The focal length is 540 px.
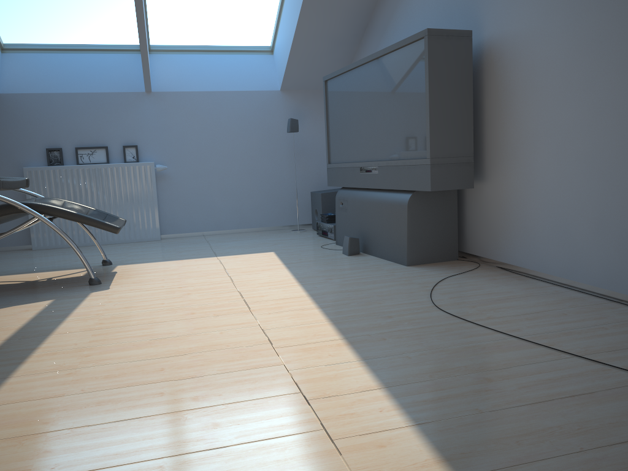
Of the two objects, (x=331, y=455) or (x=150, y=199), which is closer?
(x=331, y=455)

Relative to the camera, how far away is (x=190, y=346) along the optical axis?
7.04 feet

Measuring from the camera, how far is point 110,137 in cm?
544

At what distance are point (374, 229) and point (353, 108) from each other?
994 mm

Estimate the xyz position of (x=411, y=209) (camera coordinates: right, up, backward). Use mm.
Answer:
(634, 169, -3525)

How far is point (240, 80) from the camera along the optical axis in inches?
228

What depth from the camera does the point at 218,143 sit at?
573 centimetres

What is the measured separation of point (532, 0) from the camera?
2.88m

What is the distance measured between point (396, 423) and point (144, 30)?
4.33m

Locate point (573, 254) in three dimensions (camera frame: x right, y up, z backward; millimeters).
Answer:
(1308, -97, -2739)

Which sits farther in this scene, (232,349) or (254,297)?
(254,297)

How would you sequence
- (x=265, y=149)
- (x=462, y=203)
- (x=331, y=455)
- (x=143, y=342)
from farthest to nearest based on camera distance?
(x=265, y=149)
(x=462, y=203)
(x=143, y=342)
(x=331, y=455)

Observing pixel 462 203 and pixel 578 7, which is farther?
pixel 462 203

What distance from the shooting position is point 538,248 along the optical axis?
3000 millimetres

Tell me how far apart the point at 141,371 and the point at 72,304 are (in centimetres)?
128

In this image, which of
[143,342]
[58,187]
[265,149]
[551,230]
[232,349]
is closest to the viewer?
[232,349]

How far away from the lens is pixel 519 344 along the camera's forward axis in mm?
1976

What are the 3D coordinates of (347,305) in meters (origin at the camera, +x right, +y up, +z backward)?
(0.16, -0.34, -2.65)

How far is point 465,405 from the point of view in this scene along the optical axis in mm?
1512

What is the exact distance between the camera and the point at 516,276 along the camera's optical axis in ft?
10.2

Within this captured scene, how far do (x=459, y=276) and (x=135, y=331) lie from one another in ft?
6.00

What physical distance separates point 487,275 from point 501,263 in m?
0.24

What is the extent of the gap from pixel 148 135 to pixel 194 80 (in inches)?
30.1
